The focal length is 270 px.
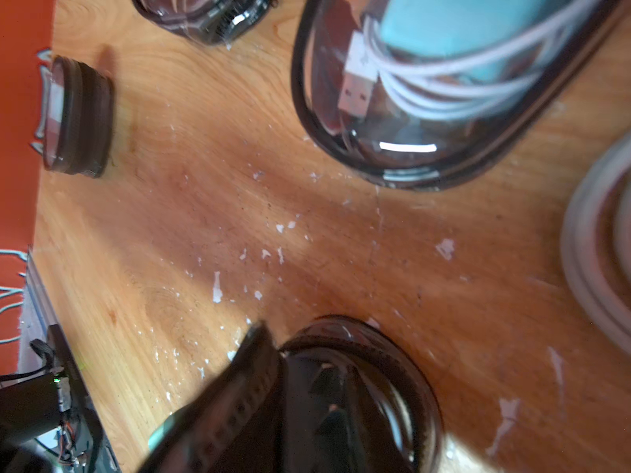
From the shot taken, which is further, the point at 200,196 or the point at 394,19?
the point at 200,196

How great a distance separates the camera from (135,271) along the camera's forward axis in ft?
0.776

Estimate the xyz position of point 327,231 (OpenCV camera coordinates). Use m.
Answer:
(0.006, -0.002, 0.125)

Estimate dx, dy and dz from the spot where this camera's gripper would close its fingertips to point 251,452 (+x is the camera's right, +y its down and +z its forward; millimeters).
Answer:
(-14, -1, -33)

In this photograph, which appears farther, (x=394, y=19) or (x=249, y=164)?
(x=249, y=164)

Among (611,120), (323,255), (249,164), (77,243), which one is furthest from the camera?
(77,243)

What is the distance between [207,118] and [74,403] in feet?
1.196

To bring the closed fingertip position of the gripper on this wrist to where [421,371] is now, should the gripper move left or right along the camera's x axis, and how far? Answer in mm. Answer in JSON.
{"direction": "right", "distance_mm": 41}

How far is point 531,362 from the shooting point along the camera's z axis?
0.278 feet

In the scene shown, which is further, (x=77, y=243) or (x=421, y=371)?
(x=77, y=243)

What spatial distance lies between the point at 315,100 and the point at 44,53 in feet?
1.901

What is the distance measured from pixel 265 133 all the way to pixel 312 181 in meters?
0.042

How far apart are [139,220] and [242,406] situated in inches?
8.64

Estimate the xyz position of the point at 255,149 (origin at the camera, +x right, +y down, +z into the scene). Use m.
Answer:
(-0.034, -0.047, 0.151)

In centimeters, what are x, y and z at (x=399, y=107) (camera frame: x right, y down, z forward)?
(2.7, -3.9, 8.4)

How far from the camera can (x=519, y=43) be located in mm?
62

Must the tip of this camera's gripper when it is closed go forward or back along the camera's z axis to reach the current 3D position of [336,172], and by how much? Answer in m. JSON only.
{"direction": "forward", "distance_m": 0.026}

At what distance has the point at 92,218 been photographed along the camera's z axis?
296 mm

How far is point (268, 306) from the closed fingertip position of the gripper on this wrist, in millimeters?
58

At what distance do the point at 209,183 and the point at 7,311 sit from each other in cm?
63.9

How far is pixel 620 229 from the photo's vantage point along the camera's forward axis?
0.072 metres

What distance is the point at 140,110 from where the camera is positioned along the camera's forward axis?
0.749 feet

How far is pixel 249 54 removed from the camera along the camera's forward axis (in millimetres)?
153

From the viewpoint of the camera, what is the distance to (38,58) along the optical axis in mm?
404

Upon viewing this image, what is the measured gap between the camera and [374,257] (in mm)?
113

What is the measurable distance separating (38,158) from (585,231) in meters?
0.677

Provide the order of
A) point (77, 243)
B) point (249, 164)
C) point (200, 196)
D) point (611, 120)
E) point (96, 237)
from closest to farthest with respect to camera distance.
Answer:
point (611, 120) < point (249, 164) < point (200, 196) < point (96, 237) < point (77, 243)
